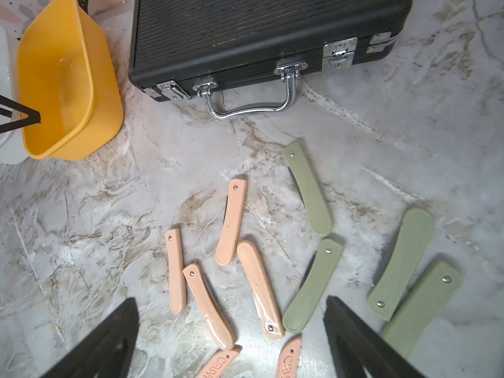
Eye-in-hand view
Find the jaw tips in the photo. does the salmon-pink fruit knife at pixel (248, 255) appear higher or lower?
higher
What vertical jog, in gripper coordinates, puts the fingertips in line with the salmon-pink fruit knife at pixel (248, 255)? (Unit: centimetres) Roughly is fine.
8 cm down
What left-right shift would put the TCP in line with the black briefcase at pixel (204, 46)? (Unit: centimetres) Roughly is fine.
3 cm left
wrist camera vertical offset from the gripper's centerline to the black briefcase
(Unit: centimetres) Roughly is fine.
11 cm up
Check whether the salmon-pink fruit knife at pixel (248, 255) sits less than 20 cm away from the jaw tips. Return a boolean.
true
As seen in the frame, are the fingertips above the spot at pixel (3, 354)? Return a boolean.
true
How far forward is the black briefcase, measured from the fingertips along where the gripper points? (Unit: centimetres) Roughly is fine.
21 cm
